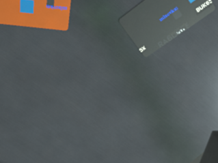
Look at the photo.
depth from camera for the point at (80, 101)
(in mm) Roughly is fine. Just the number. 377
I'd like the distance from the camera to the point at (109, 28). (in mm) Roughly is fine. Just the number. 346
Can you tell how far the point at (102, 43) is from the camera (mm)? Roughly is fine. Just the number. 351
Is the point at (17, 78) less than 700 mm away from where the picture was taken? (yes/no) Yes
